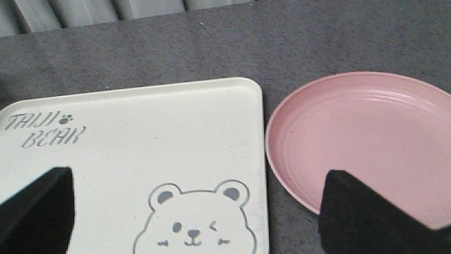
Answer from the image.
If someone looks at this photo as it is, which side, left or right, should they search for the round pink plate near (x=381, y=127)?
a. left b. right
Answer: b
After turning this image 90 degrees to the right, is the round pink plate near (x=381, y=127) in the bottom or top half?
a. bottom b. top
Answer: a
